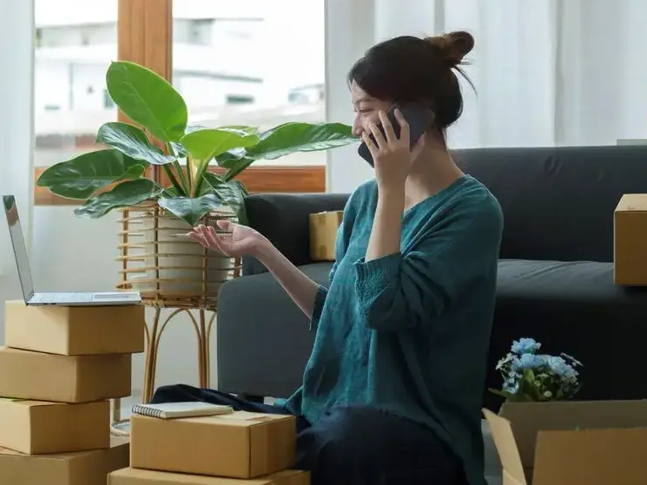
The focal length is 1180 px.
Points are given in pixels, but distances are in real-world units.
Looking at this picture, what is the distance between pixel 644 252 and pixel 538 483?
0.71m

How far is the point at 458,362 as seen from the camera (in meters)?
2.08

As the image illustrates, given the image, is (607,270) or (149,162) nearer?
(607,270)

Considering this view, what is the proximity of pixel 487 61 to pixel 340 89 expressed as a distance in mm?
484

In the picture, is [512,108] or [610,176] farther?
[512,108]

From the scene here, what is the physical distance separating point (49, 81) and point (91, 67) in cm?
17

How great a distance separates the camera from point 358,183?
12.0 ft

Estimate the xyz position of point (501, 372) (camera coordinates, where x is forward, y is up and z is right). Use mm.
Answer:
(2176, -240, 328)

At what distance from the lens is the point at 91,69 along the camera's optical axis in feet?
13.9

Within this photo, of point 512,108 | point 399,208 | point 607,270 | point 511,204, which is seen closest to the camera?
point 399,208

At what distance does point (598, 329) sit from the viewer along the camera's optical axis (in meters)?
2.25

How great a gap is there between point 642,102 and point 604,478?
193 cm

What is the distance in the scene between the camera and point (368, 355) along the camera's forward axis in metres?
2.06

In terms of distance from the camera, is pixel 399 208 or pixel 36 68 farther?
pixel 36 68

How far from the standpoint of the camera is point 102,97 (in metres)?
4.27

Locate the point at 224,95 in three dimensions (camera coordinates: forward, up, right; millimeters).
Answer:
(4110, 516, -346)

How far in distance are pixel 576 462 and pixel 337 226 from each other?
49.2 inches

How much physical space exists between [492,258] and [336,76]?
1.75 meters

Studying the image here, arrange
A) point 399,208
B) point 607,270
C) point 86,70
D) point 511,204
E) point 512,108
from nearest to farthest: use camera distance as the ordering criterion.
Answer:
point 399,208 → point 607,270 → point 511,204 → point 512,108 → point 86,70

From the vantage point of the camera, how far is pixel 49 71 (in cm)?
429

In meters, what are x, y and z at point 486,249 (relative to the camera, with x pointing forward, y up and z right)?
(2.06, -0.01, 0.29)

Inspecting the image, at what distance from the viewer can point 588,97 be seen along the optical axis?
11.2 ft

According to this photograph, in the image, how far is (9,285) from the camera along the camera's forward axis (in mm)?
4119
